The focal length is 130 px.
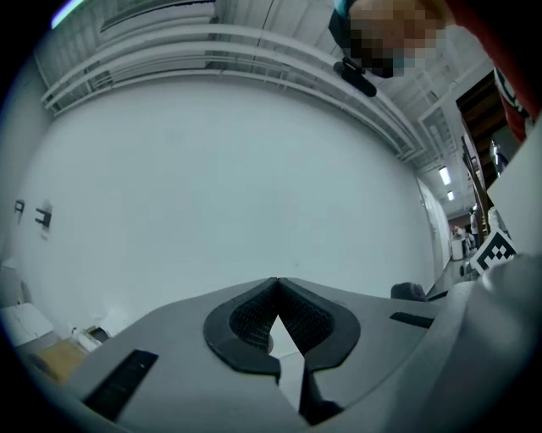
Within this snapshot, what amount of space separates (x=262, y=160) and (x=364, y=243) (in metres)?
0.796

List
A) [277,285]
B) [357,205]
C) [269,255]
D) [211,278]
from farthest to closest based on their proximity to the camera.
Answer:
1. [357,205]
2. [269,255]
3. [211,278]
4. [277,285]

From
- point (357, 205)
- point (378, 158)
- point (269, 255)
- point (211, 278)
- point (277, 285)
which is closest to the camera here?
point (277, 285)

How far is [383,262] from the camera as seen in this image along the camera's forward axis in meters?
0.716

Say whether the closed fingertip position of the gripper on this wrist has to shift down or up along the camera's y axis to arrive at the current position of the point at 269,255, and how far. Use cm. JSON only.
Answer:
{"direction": "down", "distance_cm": 11.6}

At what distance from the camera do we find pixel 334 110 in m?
1.180

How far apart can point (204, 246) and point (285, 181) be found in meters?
0.492

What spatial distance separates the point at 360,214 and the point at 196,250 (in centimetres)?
94.2

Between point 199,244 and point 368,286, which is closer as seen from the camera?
point 199,244

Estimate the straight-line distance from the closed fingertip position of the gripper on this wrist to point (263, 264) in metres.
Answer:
0.418

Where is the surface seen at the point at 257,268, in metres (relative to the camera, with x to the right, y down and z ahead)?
(-0.070, 0.213, 0.484)

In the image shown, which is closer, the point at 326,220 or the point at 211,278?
the point at 211,278

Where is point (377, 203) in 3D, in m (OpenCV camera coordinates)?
(0.835, -0.097, 0.878)

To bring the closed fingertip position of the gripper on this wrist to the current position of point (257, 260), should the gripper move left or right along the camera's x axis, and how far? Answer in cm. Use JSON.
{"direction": "left", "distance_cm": 7.9}

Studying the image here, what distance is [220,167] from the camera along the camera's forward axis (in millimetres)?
574

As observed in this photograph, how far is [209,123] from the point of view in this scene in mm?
638

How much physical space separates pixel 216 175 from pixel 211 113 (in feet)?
1.707

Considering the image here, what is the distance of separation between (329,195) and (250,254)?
0.550 m

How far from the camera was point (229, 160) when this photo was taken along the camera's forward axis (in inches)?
23.58

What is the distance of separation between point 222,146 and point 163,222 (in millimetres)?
474

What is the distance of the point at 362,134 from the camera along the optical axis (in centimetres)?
120.8

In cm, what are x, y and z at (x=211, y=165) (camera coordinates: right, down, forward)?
(-30.8, -24.3, 56.2)

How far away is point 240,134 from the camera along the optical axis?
26.47 inches

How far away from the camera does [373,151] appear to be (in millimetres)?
1173

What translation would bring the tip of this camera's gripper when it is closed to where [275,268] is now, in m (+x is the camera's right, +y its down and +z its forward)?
(-0.004, 0.168, 0.397)

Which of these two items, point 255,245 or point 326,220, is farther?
point 326,220

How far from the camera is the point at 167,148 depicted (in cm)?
51.2
